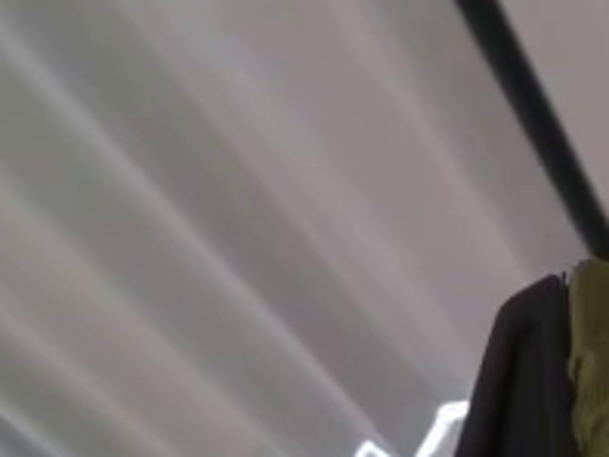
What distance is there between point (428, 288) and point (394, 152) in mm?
253

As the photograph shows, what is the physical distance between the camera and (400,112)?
1330mm

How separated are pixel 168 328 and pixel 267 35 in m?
0.536

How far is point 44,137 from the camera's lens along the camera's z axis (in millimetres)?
1439

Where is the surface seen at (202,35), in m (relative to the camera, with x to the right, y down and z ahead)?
(-0.114, -0.238, 1.314)

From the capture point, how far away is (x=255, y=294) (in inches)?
60.96

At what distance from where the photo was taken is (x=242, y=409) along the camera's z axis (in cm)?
171.3

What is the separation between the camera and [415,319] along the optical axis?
5.116ft

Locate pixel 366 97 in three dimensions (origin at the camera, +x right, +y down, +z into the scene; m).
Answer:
(0.091, -0.170, 1.326)

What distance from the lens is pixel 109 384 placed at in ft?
5.626

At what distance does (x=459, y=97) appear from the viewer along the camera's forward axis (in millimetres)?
1300

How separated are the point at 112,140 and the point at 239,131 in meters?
0.168

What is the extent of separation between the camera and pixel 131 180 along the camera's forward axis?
1464 millimetres

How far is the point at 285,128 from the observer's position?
138.1 cm

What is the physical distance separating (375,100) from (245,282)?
37.3 cm

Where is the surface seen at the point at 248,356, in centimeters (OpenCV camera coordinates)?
(-7.8, 21.0, 164.5)

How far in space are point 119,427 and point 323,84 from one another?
775 mm
